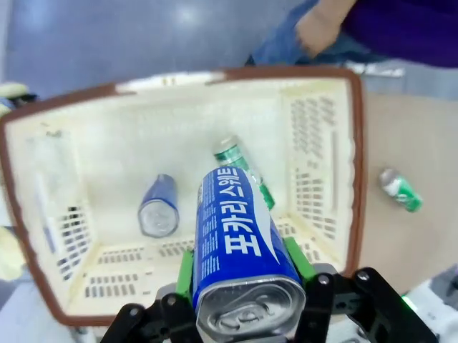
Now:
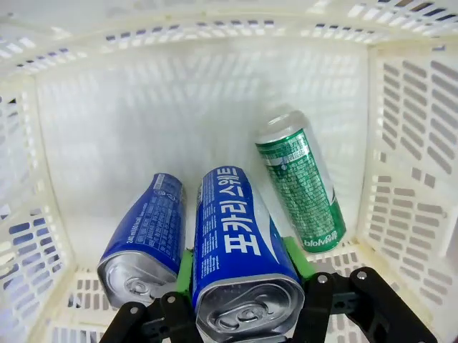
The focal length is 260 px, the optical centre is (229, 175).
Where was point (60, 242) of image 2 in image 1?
[91, 223]
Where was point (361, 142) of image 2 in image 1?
[280, 150]
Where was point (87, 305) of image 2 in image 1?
[112, 264]
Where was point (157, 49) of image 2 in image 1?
[155, 103]
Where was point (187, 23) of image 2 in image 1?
[174, 95]
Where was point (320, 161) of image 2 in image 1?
[249, 161]
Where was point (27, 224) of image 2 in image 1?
[75, 208]
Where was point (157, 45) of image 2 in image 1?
[155, 101]
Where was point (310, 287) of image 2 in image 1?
on the gripper
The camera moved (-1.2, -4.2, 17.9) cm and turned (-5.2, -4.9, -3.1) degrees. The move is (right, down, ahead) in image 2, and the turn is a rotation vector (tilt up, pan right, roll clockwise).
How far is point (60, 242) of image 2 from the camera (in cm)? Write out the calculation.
Match in image 1: (91, 223)
Lens distortion: too large to triangulate
Estimated depth ≈ 25.1 cm
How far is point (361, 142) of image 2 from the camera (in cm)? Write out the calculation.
Match in image 1: (280, 150)
Lens distortion: too large to triangulate
Estimated depth ≈ 25.5 cm
